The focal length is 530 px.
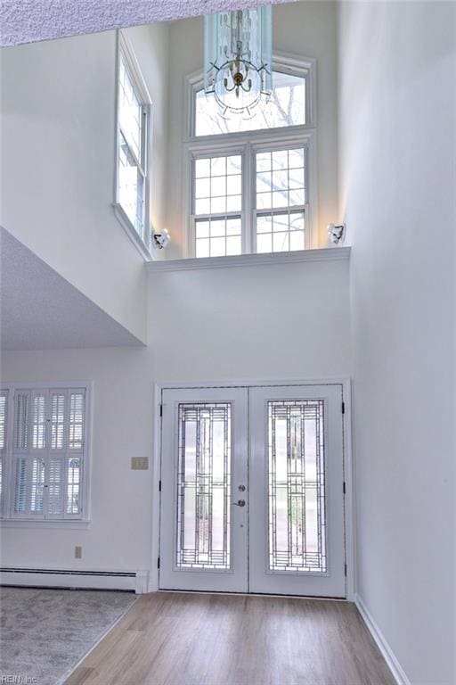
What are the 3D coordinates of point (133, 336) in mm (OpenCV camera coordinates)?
(-881, -54, 4930)

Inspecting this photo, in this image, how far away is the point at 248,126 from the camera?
20.5ft

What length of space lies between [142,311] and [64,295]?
62.8 inches

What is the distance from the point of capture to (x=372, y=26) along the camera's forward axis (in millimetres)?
3846

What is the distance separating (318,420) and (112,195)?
2688mm

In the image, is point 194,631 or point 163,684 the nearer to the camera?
point 163,684

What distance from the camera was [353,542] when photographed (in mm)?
4680

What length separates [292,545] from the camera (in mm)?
4785

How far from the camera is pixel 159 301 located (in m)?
5.36

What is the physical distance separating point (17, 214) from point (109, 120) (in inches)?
76.6

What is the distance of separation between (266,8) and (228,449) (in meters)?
4.12

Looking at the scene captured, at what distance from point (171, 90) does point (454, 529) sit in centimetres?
600

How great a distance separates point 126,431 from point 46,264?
8.24 feet

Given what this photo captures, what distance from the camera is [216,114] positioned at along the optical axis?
6.34m

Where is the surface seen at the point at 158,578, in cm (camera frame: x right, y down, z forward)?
(-64, 218, 492)

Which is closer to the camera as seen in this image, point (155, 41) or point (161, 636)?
point (161, 636)

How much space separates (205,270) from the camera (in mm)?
5316

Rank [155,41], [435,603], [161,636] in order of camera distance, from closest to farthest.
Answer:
[435,603] < [161,636] < [155,41]

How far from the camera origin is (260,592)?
476cm

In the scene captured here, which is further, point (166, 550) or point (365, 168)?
point (166, 550)

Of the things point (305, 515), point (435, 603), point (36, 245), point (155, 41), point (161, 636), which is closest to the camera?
point (435, 603)

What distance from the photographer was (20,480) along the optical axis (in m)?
5.26

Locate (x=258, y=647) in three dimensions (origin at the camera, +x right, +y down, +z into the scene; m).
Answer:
(0.21, 2.10, 3.66)
